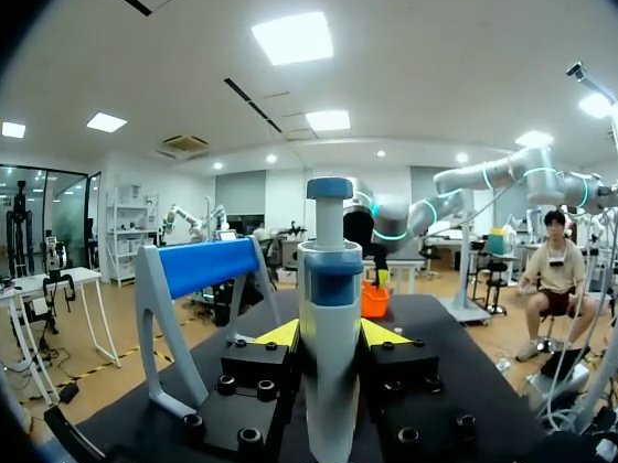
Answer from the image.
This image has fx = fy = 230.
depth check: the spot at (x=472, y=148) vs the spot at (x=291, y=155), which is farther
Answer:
the spot at (x=291, y=155)
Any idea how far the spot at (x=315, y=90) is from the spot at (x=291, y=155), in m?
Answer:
about 2.48 meters
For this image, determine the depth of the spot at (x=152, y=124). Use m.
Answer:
about 2.66 meters
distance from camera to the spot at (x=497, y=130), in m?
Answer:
about 2.66 meters
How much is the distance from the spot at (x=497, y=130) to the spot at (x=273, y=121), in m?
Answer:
about 3.69 meters
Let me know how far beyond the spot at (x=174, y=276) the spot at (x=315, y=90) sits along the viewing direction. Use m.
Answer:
about 2.16 meters
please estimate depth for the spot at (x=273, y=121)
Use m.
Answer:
about 3.31 meters
